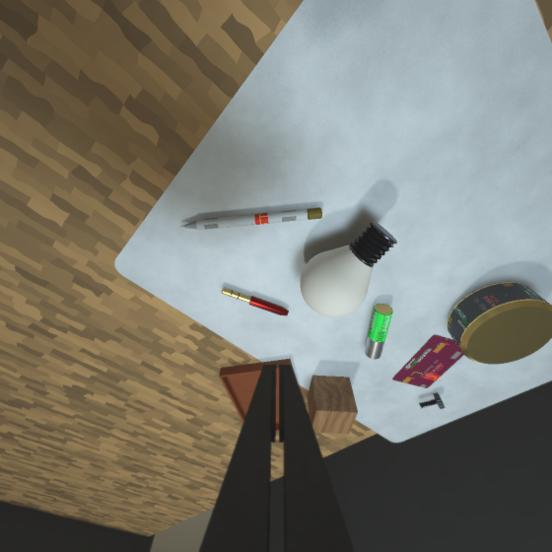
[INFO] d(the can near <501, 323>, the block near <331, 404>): 18.8 centimetres
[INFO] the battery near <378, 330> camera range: 28.4 centimetres
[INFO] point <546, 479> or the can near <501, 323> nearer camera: the can near <501, 323>
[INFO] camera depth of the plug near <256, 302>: 27.7 centimetres
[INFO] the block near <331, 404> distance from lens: 32.0 centimetres
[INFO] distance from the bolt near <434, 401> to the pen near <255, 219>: 33.6 centimetres
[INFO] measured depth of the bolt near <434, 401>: 36.4 centimetres
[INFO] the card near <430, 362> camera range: 33.6 centimetres
